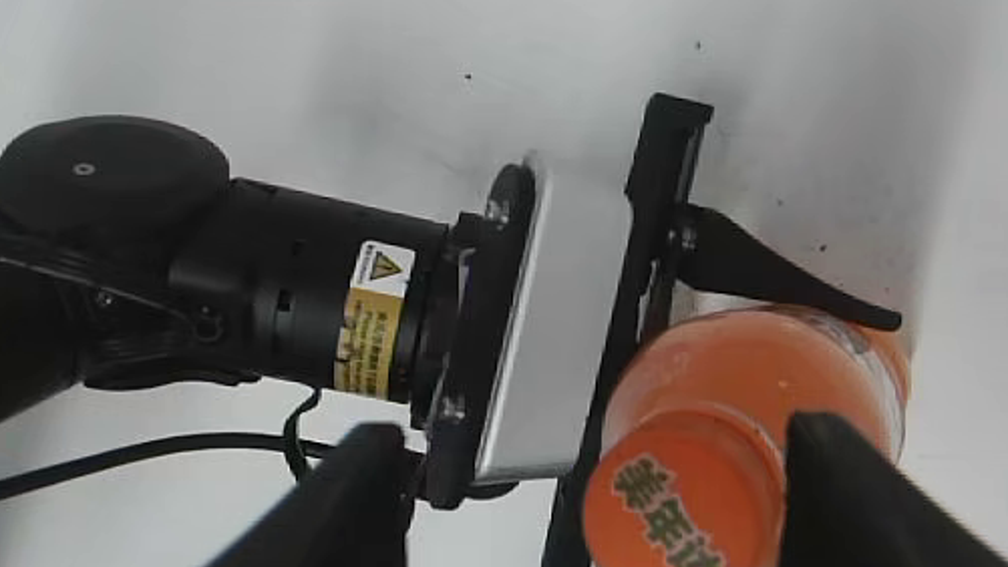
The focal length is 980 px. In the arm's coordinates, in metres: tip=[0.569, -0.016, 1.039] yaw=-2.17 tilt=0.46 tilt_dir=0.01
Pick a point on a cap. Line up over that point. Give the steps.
Cap: at (683, 517)
Going straight down, the gripper lands at: (651, 435)
Gap right in the picture ≈ 0.006 m
Gap up in the picture ≈ -0.012 m
Picture right, in the arm's axes = (cos(yaw), sin(yaw)) = (cos(-2.17), sin(-2.17)) = (-0.564, -0.826)
Picture up, in the arm's axes = (-sin(yaw), cos(yaw)) = (0.826, -0.564)
Move = gap right × picture right + gap up × picture up = 0.006 × (-0.564, -0.826) + (-0.012) × (0.826, -0.564) = (-0.013, 0.002) m
New position = tip + move = (0.569, -0.016) + (-0.013, 0.002) = (0.556, -0.014) m
Length of the move = √((-0.013)² + 0.002²) = 0.013 m
Lined up to begin with (within 0.02 m)? 0.013 < 0.02, so yes
